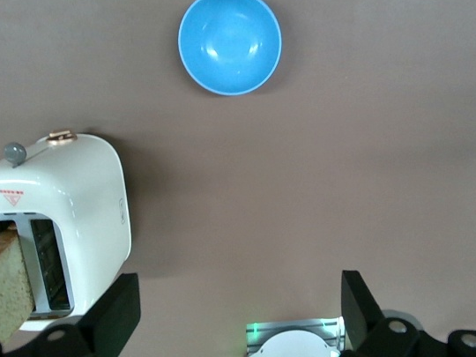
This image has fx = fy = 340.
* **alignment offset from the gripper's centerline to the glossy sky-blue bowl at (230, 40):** left 1in, up 7in
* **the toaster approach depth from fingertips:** 9in
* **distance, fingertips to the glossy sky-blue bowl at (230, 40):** 15in
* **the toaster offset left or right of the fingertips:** left 9in
